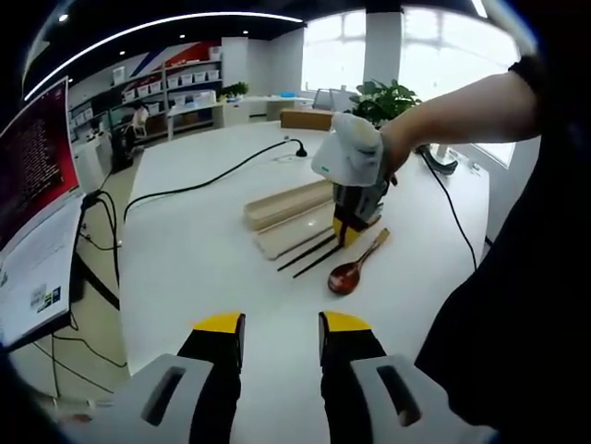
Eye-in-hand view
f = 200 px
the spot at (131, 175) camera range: 2326 mm
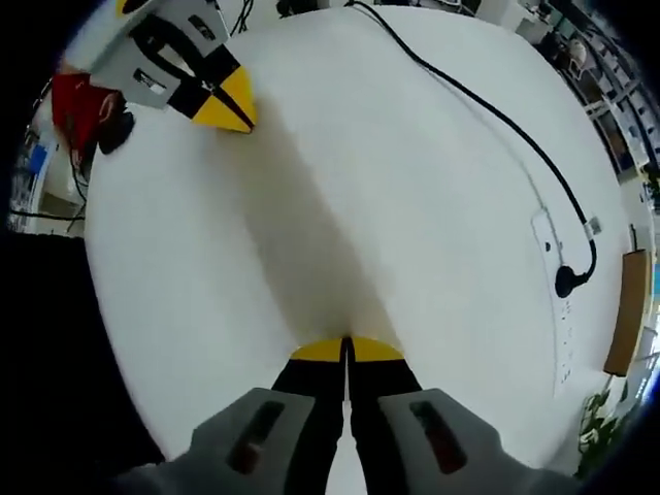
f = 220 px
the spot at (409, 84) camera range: 182 mm
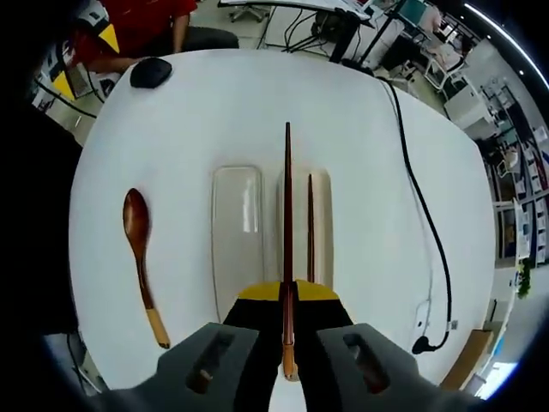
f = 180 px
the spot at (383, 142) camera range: 243 mm
